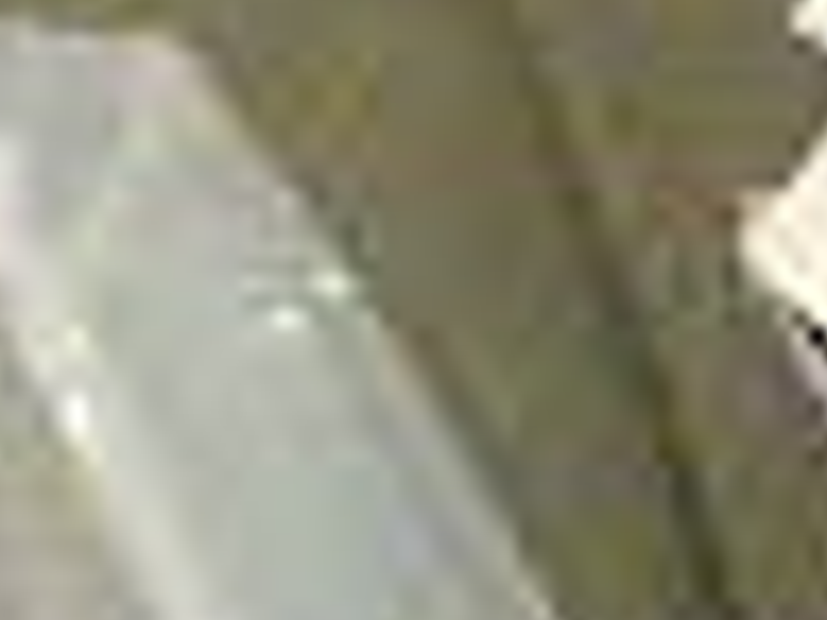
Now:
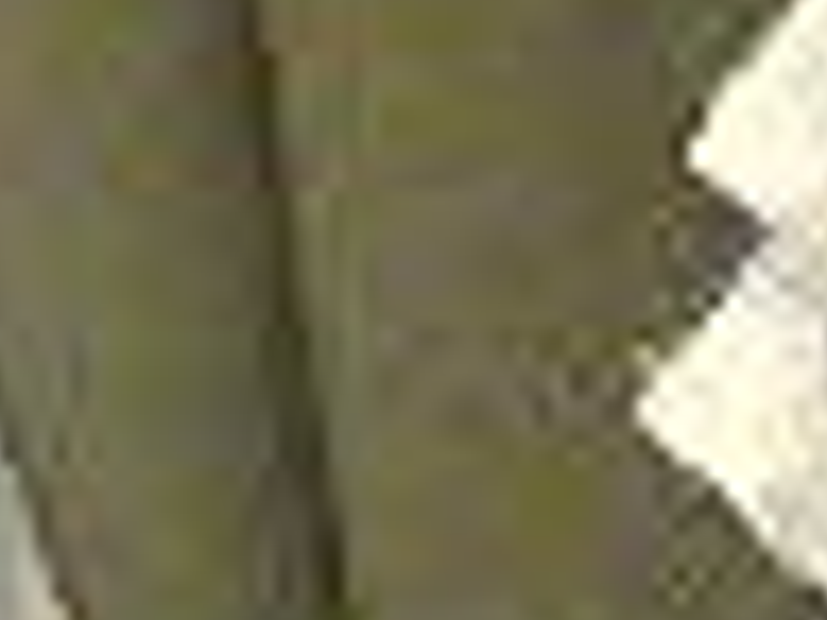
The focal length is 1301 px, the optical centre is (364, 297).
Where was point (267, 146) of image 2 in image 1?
[665, 426]
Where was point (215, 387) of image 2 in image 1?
[656, 544]
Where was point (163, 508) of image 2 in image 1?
[635, 613]
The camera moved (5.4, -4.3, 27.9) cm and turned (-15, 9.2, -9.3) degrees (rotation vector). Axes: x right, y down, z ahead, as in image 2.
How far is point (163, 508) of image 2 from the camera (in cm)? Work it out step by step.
Same point in image 1: (635, 613)
Lens distortion: too large to triangulate
Depth by eye ≈ 25.7 cm
